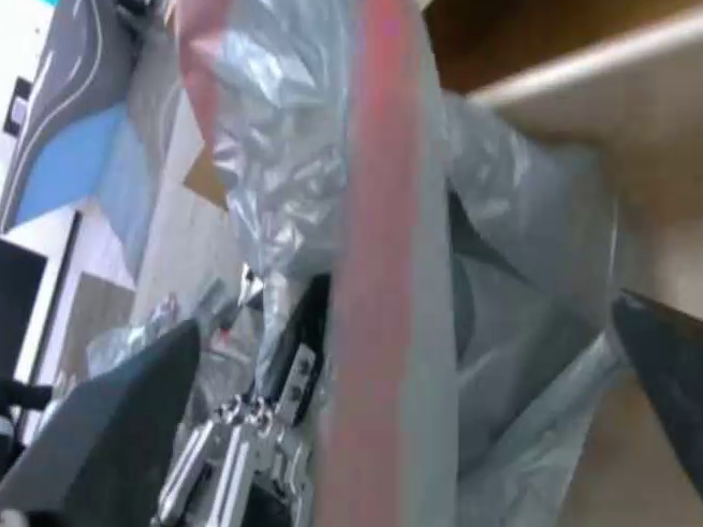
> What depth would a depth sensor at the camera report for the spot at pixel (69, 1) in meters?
about 4.9 m
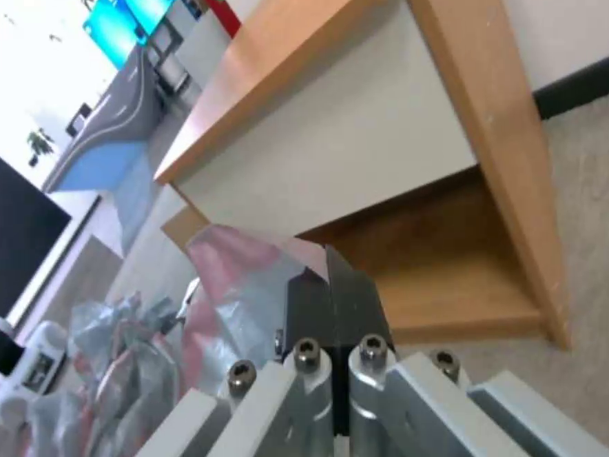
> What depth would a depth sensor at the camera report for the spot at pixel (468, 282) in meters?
about 0.5 m
